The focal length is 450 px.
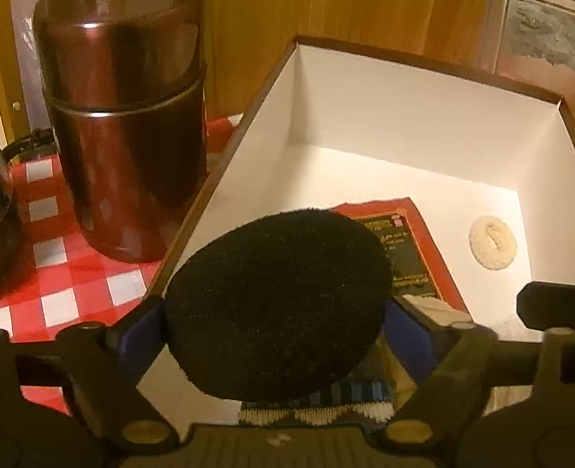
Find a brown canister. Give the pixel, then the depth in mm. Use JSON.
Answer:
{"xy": [121, 120], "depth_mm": 243}

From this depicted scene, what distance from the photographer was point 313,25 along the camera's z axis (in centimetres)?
42.4

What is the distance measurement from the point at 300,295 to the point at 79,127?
18.3 cm

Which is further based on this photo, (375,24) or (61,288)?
(375,24)

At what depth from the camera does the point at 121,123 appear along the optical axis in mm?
244

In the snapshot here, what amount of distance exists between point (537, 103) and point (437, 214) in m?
0.134

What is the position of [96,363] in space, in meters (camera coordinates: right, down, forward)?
(-0.038, 0.027, 0.083)

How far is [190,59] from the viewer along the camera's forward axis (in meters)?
0.253

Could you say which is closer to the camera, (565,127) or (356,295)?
(356,295)

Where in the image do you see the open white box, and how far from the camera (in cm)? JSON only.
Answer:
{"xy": [409, 102], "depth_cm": 36.7}

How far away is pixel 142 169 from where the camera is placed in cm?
27.1

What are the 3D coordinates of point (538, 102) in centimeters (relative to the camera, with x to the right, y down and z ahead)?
(21.7, -10.8, 33.0)

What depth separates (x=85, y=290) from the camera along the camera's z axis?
0.306m

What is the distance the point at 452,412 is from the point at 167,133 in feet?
0.790

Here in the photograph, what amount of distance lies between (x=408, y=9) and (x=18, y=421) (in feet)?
1.726

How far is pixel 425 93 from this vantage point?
1.170ft

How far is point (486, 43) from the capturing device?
418 millimetres

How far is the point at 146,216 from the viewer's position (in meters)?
0.298

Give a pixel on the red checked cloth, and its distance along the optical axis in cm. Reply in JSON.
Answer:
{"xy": [39, 290], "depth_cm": 30.0}

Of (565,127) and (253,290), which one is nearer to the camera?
(253,290)

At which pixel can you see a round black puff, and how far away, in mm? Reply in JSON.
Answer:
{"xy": [277, 304], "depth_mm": 137}
